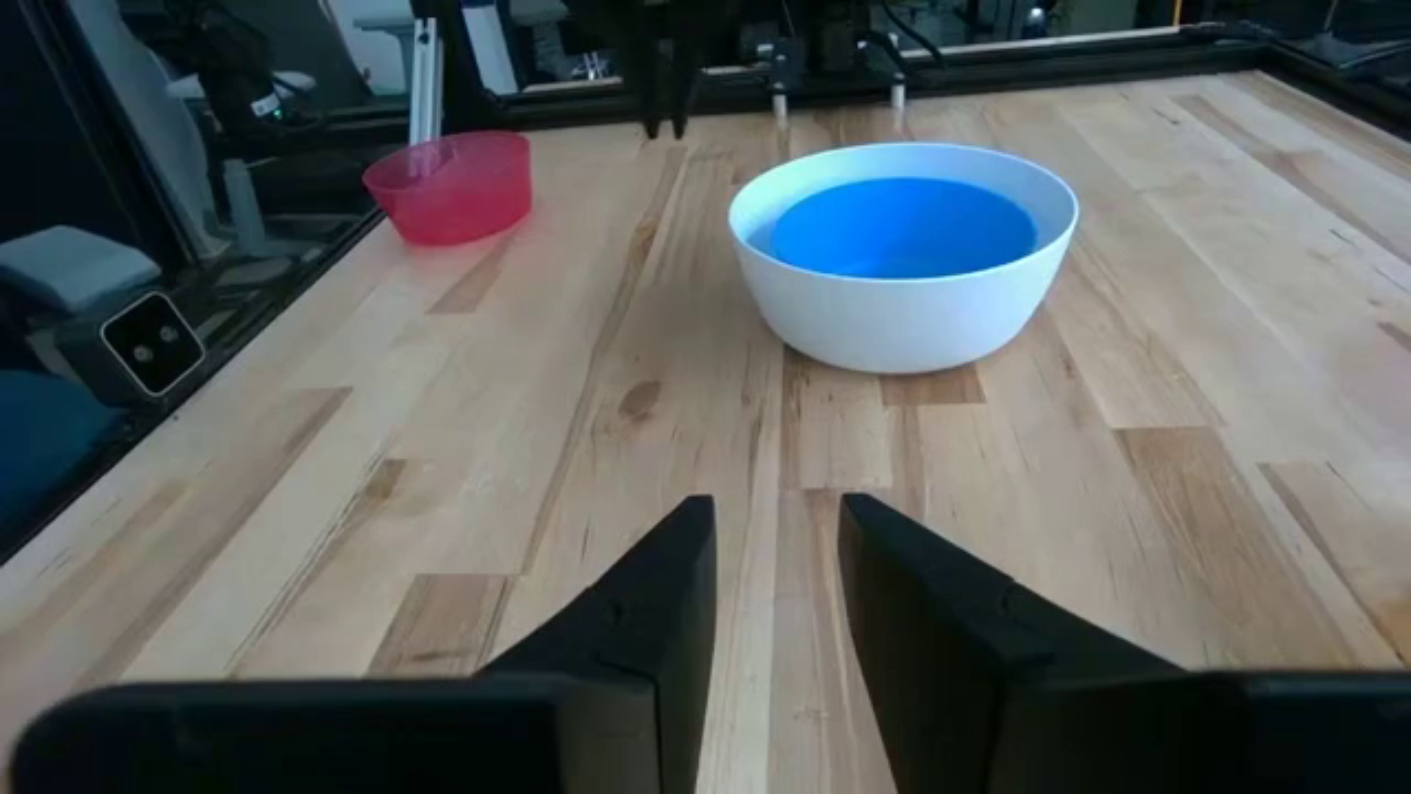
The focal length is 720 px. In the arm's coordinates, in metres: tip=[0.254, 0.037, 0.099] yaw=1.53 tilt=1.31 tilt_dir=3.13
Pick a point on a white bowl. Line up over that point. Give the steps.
White bowl: pixel (869, 323)
Spot straight below the gripper: below the image
Offset right in the image ≈ 0.044 m
Offset up in the image ≈ 0.183 m
Image right, in the arm's axes = (cos(yaw), sin(yaw)) = (cos(1.53), sin(1.53)) = (0.041, 0.999)
Image up, in the arm's axes = (-sin(yaw), cos(yaw)) = (-0.999, 0.041)
Move = offset right × image right + offset up × image up = 0.044 × (0.041, 0.999) + 0.183 × (-0.999, 0.041) = (-0.181, 0.051) m
Target = tip + move = (0.254, 0.037) + (-0.181, 0.051) = (0.073, 0.088) m
Distance to move = √((-0.181)² + 0.051²) = 0.188 m
Lined up already (within 0.02 m)? 0.188 ≥ 0.02, so no
